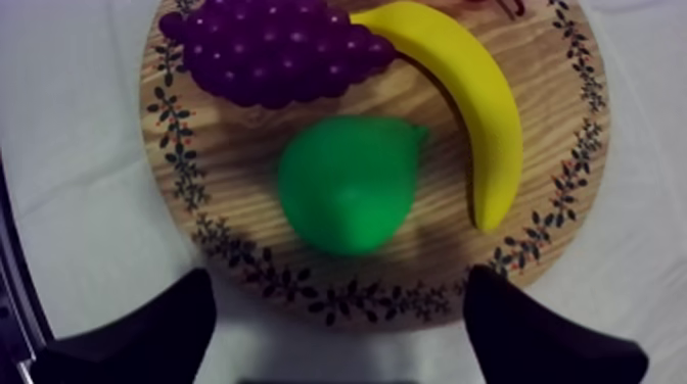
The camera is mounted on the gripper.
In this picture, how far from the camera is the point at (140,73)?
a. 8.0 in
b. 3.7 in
a
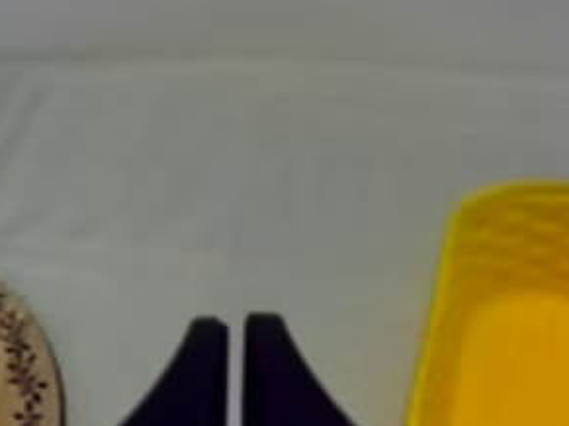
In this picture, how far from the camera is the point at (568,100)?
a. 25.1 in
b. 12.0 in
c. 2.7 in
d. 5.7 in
a
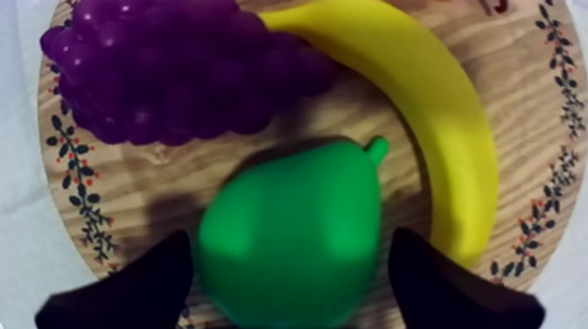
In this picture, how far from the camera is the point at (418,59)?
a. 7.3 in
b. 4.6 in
b
